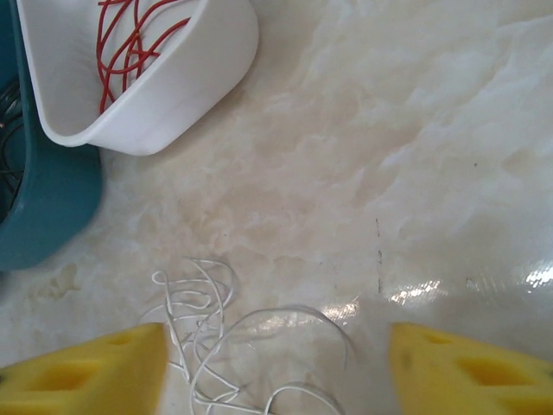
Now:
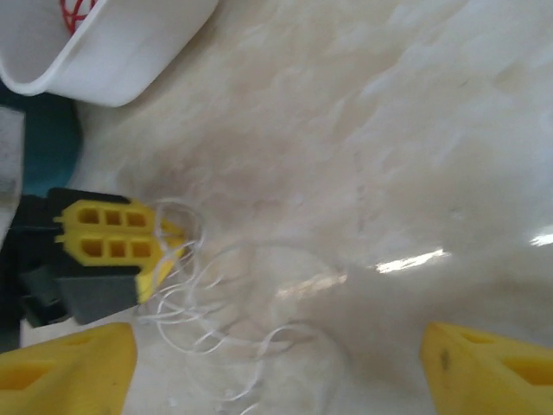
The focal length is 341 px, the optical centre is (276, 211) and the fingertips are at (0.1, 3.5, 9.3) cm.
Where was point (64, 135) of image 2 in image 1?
[90, 178]
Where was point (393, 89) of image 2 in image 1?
[411, 163]
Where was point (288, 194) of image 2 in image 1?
[309, 253]
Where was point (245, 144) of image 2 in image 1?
[268, 201]
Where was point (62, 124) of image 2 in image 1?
[88, 167]
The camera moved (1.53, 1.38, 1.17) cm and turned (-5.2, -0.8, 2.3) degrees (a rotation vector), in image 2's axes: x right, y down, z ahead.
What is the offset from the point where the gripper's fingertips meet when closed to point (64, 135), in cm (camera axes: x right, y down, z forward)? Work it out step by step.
Same point in image 1: (90, 178)
Lens distortion: small
Without the rotation = (90, 178) rotated by (5.2, 0.8, -2.3) degrees = (92, 154)
Shift in x = 92 - 64 = 28 px
Pixels from centre = 92 - 276 = -184 px
Depth = (focal length * move right - pixels from centre * move ahead) / shift = (341 * 1.53 - (-184) * 1.17) / 28 = (521.73 - (-215.28)) / 28 = 737.01 / 28 = 26.3 cm
Right of the camera: about -16.6 cm
Down from the camera: about -5.9 cm
Offset = (right, down, depth) - fingertips = (-16.6, -5.9, 26.3) - (0.1, 3.5, 9.3) = (-16.7, -9.4, 17.0) cm
Is that point where the fingertips would close? no
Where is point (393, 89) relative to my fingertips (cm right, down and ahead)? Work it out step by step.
Same point in image 1: (411, 163)
Lens distortion: small
Without the rotation = (411, 163) rotated by (5.2, 0.8, -2.3) degrees = (416, 125)
Shift in y = 125 - 89 = 36 px
Pixels from centre = 125 - 211 = -86 px
Depth = (focal length * move down - pixels from centre * move ahead) / shift = (341 * 1.38 - (-86) * 1.17) / 36 = (470.58 - (-100.62)) / 36 = 571.2 / 36 = 15.9 cm
Right of the camera = (x - centre x) * depth / focal length = (393 - 276) * 15.9 / 341 = 5.5 cm
Down from the camera = (y - centre y) * depth / focal length = (89 - 211) * 15.9 / 341 = -5.7 cm
Offset = (right, down, depth) - fingertips = (5.5, -5.7, 15.9) - (0.1, 3.5, 9.3) = (5.4, -9.2, 6.6) cm
Is that point where the fingertips would close? no
